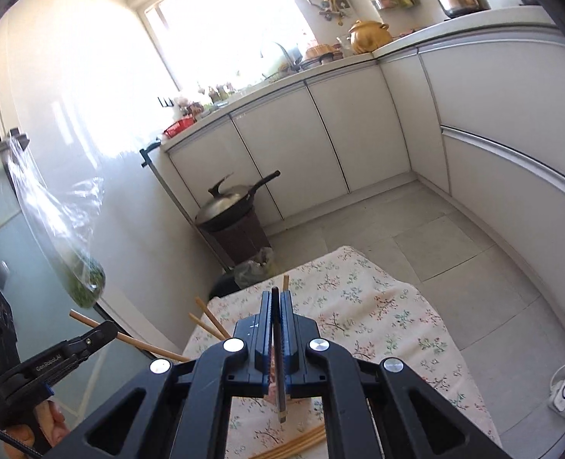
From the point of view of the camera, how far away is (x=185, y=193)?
3.958ft

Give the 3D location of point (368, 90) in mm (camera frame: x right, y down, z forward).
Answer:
(435, -702, 987)

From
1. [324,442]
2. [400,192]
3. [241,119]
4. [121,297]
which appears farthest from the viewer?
[400,192]

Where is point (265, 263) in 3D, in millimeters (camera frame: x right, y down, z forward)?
(-78, 153, 1074)

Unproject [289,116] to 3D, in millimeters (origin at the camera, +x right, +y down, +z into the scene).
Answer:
(35, -558, 1069)

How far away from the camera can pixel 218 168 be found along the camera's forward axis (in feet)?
3.904

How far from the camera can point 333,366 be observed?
66 millimetres

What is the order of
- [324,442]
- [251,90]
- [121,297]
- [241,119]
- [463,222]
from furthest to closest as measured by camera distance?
[251,90]
[241,119]
[463,222]
[121,297]
[324,442]

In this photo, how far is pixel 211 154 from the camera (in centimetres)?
115.4

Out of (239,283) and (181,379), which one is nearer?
(181,379)

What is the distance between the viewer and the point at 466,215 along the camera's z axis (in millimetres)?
817

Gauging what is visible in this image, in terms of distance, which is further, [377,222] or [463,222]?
[377,222]

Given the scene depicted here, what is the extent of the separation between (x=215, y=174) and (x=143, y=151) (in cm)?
47.5

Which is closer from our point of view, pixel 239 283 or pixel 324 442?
pixel 324 442

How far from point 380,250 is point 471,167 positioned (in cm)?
51.5

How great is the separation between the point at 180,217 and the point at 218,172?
307mm

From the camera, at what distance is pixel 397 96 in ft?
3.053

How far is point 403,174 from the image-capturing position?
1.222m

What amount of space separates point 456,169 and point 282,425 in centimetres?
99.8

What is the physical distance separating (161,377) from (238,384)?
1.03 inches

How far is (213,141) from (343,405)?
1240 mm

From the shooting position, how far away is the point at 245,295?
2.052 ft

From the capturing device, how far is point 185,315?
854mm
